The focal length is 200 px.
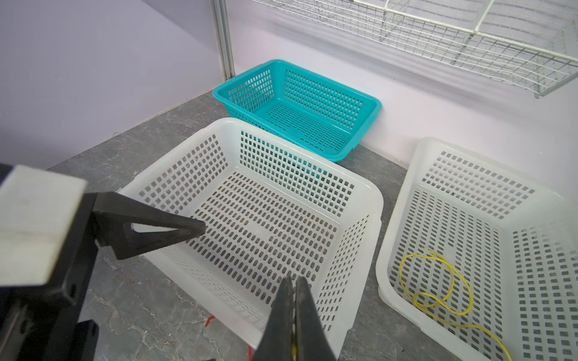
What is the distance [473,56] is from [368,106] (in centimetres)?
26.5

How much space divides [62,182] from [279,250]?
312mm

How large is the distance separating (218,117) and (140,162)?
22.8 cm

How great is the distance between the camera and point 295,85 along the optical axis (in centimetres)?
61.5

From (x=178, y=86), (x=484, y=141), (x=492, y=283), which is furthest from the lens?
(x=178, y=86)

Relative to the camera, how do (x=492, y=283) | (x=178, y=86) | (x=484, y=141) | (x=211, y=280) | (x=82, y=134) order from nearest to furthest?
(x=211, y=280)
(x=492, y=283)
(x=484, y=141)
(x=82, y=134)
(x=178, y=86)

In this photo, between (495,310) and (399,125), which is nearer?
(495,310)

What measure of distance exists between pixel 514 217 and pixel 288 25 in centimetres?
66.3

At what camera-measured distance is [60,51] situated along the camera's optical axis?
419 millimetres

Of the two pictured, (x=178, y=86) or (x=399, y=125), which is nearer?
(x=399, y=125)

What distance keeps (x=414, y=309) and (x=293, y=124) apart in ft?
1.56

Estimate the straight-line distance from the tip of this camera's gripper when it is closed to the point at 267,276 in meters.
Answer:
0.27

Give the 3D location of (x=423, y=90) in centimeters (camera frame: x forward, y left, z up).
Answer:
(44.3, -28.7, 17.1)

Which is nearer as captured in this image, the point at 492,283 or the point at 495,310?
the point at 495,310

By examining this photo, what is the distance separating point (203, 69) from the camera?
69.4 centimetres

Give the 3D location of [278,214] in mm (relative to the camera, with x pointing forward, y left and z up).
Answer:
(406, 28, -77)

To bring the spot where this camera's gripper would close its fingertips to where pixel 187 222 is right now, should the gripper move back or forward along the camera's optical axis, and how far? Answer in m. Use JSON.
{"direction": "forward", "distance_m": 0.082}

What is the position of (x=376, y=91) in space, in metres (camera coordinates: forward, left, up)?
(0.505, -0.209, 0.191)

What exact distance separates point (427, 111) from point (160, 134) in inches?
26.01

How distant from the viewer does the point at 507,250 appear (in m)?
0.39

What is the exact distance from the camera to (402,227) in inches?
15.90

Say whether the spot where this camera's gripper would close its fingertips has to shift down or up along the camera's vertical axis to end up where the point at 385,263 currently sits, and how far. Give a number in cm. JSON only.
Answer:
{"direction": "down", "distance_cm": 5.8}

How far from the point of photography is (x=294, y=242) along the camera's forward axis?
0.38 metres

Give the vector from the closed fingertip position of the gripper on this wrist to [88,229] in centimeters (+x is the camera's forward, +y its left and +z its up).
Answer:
(4.1, 13.5, 1.5)

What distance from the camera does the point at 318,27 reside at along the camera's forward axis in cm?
50.5

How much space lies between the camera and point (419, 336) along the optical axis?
0.30 meters

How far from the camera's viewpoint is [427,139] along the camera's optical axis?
0.42 metres
